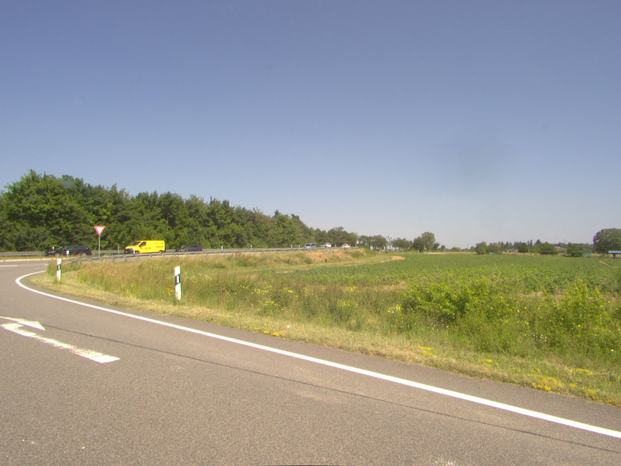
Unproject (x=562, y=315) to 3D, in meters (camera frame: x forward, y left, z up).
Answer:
(7.46, -4.89, -1.54)

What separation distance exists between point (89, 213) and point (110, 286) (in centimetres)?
4264

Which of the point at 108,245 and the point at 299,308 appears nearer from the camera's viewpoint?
the point at 299,308

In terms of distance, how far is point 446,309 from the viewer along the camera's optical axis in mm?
8101

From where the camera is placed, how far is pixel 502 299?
865cm

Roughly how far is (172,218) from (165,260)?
34.3 meters

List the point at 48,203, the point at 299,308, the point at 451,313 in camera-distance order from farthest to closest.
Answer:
the point at 48,203 > the point at 299,308 > the point at 451,313

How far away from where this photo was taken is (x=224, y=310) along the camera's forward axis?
10720 mm

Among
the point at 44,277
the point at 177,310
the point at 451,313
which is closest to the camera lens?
the point at 451,313

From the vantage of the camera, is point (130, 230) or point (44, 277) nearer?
point (44, 277)

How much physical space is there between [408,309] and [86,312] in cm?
765

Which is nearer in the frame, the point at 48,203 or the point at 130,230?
the point at 48,203

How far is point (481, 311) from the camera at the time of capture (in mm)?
8632

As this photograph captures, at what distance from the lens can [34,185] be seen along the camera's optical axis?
47.5 m

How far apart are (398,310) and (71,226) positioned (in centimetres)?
5077

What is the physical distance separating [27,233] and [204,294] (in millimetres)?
43285

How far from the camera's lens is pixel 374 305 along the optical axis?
9.80m

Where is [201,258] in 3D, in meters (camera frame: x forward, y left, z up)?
(42.65, 12.29, -2.73)

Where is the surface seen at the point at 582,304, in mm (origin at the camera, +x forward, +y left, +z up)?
(6724, -4753, -1197)

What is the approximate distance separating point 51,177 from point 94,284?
4154cm

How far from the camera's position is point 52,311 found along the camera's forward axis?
342 inches

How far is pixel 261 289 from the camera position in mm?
12799

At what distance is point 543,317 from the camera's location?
8262 millimetres
